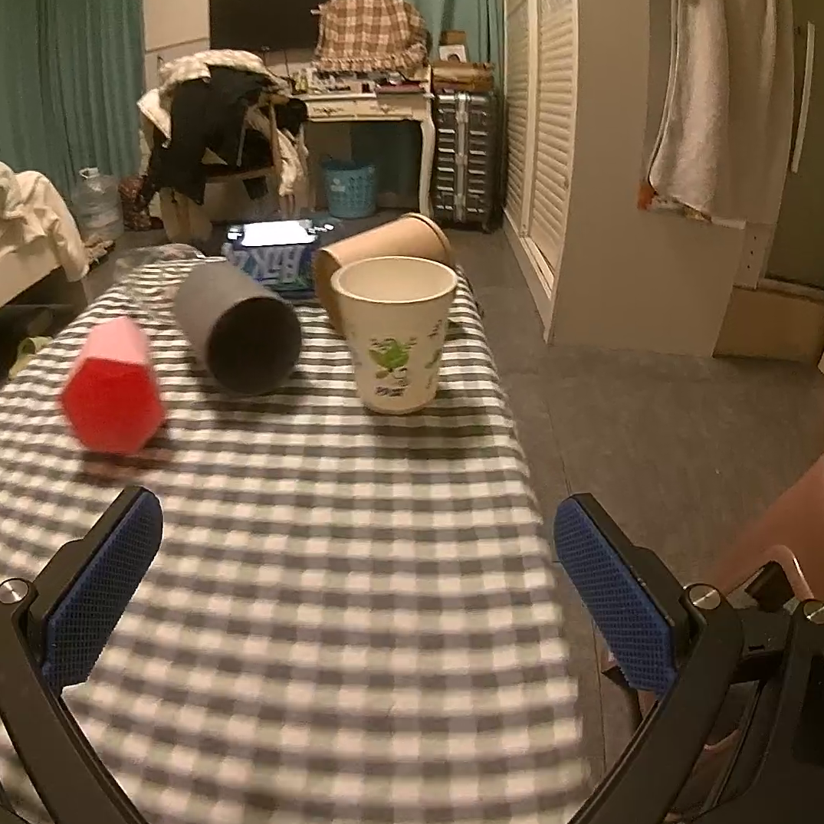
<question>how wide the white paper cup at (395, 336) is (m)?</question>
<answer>0.057 m</answer>
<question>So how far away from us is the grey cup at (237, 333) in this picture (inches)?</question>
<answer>12.8 in</answer>
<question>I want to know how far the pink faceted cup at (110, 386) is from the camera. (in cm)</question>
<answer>24.0 cm</answer>
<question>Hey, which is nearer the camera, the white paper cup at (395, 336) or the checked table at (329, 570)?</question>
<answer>the checked table</answer>
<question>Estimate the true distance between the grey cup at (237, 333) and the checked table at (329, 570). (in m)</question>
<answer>0.186 m</answer>
